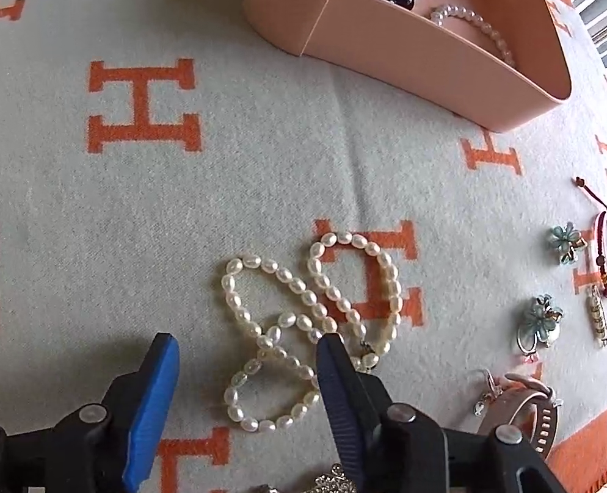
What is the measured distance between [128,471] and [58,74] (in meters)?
0.152

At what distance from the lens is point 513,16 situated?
190 millimetres

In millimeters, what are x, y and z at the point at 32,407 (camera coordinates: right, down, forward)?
(-100, 63, 105)

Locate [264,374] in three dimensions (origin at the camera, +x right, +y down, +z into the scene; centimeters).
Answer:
(-1.3, 4.7, 13.3)

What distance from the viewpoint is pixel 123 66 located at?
0.131 m

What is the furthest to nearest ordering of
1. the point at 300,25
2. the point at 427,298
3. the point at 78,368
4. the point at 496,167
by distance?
the point at 496,167
the point at 427,298
the point at 300,25
the point at 78,368

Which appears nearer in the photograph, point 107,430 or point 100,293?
point 107,430

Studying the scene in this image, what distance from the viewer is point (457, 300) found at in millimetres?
162

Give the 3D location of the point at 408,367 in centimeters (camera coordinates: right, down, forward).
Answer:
(4.6, 5.1, 15.0)

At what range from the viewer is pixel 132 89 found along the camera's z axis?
13.1 cm

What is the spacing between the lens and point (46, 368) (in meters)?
0.109

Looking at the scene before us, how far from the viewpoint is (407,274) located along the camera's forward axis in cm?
15.5

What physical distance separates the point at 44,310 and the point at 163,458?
7.2cm

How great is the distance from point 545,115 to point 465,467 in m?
0.232

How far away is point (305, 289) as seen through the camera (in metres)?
0.141

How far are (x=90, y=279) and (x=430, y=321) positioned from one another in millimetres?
139

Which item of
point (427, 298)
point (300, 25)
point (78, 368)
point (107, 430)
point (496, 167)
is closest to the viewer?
point (107, 430)

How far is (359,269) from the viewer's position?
5.86 inches

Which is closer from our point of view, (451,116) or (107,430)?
(107,430)

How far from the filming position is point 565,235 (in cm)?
18.3

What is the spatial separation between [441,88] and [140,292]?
15.9 centimetres

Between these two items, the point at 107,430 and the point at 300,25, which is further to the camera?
the point at 300,25

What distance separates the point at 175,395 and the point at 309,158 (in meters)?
0.105
